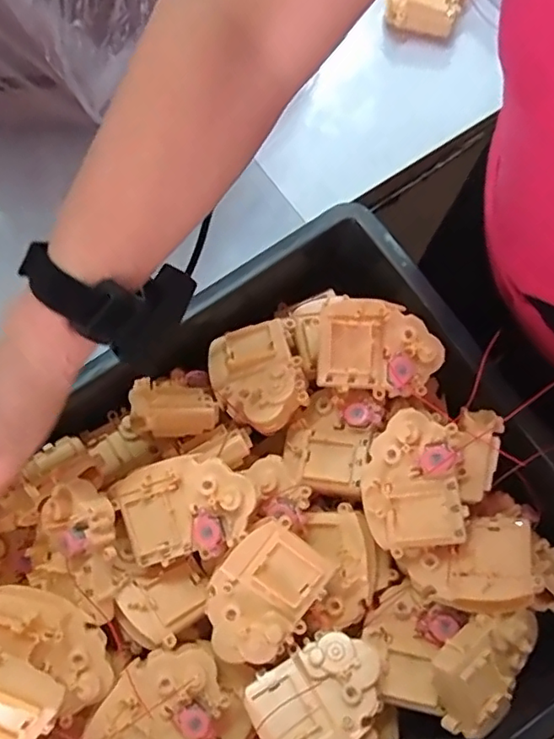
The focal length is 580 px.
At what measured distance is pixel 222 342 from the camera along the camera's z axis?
0.490 m

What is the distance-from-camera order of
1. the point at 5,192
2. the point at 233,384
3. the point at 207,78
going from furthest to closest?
the point at 5,192 → the point at 233,384 → the point at 207,78

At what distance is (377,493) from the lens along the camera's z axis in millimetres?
417

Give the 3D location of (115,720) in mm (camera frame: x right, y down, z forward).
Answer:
(-105, 230, 355)

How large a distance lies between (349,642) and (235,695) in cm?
9.3

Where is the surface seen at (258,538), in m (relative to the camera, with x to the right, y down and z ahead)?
(-0.013, 0.117, 0.390)

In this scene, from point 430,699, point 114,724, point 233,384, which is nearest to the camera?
point 114,724

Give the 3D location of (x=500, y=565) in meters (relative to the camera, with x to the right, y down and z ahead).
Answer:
(0.156, 0.138, 0.399)

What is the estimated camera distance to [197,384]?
1.620 feet

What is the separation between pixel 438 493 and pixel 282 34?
0.292m

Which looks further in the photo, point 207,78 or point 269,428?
point 269,428

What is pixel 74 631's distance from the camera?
364mm

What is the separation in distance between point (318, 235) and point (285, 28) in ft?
0.731

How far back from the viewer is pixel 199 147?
11.94 inches

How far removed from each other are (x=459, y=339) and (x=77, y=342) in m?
0.294

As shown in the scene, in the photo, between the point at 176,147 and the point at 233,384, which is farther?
the point at 233,384

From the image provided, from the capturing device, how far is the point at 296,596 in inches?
15.26

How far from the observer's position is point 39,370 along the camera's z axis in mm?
327

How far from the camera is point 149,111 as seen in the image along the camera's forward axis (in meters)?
0.290

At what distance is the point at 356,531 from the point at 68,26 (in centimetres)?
38.7

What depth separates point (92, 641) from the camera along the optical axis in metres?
0.369

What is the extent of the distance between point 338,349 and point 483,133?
29.6cm

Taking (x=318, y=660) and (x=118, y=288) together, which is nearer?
(x=118, y=288)
